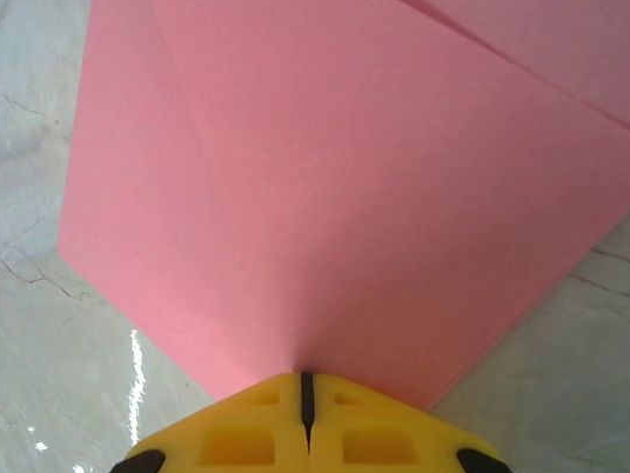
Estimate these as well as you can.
The distance separating the surface at (x=537, y=211) and the surface at (x=122, y=14) is roughly 7.9 centimetres.
The distance separating the surface at (x=201, y=395) and the surface at (x=105, y=470) is roughly 7.3 centimetres.
The distance separating the surface at (x=173, y=234) and the surface at (x=470, y=359) is roughly 6.3 centimetres.
In camera coordinates, the surface at (x=34, y=338) has a depth of 14.9 centimetres.
Looking through the camera, the surface at (x=470, y=359) is about 7.5 centimetres away.
The distance between the camera and the surface at (x=537, y=211) comes out to 6.2 centimetres.
